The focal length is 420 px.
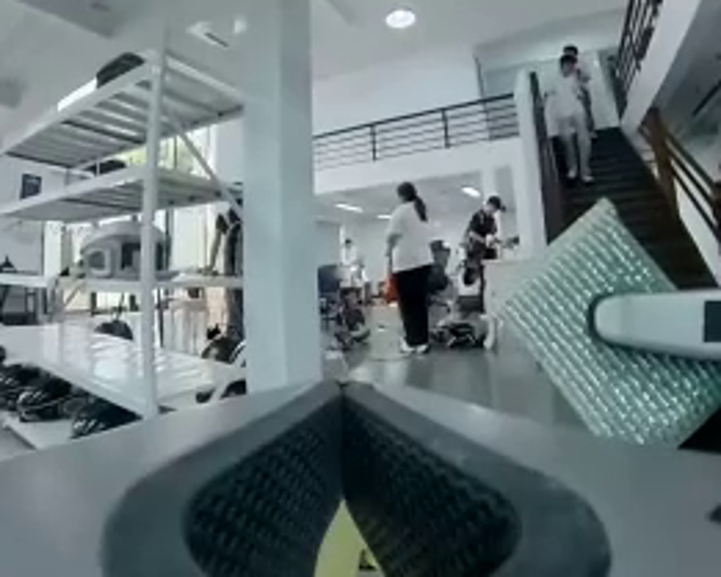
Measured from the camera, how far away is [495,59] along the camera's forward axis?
6969 mm

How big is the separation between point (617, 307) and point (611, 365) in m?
0.030

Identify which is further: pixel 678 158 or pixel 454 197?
pixel 454 197

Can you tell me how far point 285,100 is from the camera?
1668 millimetres

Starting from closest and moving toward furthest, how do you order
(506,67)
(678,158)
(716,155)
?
(678,158), (716,155), (506,67)

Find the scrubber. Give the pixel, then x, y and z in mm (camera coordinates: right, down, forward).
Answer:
[592, 349], at (114, 34, 198)

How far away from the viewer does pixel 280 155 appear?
1647 millimetres

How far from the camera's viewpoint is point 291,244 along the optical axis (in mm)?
1710

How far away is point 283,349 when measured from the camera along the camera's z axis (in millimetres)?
1679

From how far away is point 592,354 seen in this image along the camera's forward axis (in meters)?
0.199

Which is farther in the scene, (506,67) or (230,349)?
(506,67)

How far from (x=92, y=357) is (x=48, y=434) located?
545mm

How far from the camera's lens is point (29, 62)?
279.1cm

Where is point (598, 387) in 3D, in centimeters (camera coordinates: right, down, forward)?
(11.7, 5.3, 19.9)

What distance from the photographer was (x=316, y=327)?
185.8cm

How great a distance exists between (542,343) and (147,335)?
56.44 inches

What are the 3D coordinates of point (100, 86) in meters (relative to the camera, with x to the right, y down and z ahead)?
(-1.292, -0.944, 1.665)

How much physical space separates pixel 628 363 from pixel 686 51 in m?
4.474
